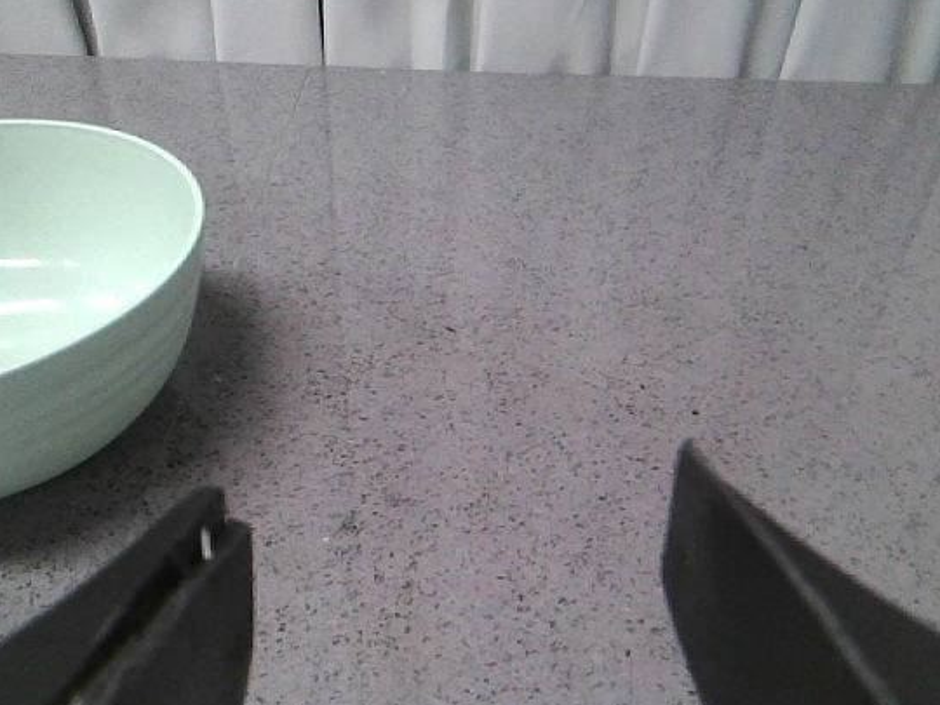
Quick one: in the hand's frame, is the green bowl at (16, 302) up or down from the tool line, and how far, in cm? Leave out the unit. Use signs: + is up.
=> -7.4
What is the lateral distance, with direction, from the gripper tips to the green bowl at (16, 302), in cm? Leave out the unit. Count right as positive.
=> -21.0
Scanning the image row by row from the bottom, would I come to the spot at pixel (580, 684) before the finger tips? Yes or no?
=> Yes
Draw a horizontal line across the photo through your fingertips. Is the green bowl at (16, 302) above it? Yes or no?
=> Yes
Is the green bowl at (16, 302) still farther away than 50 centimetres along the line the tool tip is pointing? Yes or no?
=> No
